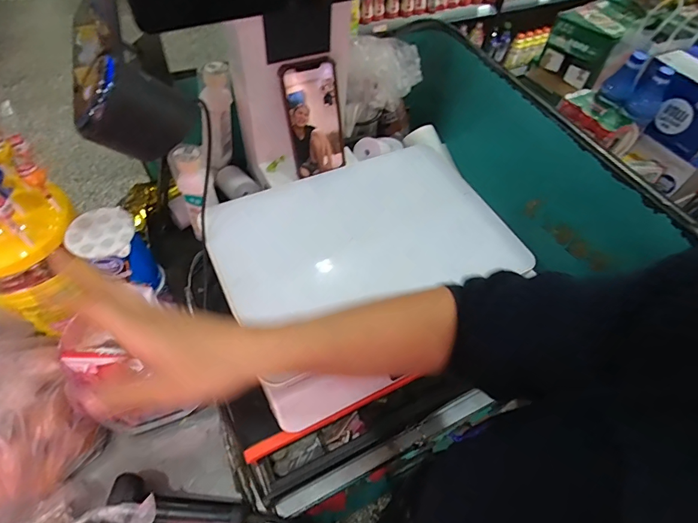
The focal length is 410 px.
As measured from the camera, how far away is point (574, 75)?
55.21 inches

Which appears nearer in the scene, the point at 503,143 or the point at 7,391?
the point at 7,391

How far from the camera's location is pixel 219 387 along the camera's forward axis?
0.262 m

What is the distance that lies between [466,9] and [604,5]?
94.0 centimetres

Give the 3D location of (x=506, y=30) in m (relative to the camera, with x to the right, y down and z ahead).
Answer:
(0.914, -1.342, 2.366)

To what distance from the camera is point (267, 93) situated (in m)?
0.506

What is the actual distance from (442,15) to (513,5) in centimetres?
46.2

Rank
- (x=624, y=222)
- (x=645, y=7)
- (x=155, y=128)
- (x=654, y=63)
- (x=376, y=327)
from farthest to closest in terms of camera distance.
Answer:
(x=645, y=7) → (x=654, y=63) → (x=624, y=222) → (x=155, y=128) → (x=376, y=327)

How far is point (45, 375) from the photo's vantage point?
1.528 ft

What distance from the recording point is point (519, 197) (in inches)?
26.19

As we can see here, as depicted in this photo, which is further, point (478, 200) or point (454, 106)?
point (454, 106)

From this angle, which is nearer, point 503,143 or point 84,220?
point 84,220

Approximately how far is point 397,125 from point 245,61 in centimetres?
33.2

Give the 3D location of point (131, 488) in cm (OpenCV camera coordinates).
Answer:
(-23.9, 25.0, 44.8)

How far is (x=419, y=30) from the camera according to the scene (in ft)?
2.220

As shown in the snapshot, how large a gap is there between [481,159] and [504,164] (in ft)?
0.168

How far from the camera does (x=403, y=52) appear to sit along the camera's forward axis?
591mm

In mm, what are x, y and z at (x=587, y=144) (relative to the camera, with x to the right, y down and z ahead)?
(304, -149, 518)

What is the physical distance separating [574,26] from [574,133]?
110.8cm

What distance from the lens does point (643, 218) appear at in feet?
1.580

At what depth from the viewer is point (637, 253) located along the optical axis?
19.91 inches

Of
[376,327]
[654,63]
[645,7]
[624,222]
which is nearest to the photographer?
[376,327]

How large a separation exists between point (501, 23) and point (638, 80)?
1.355 meters
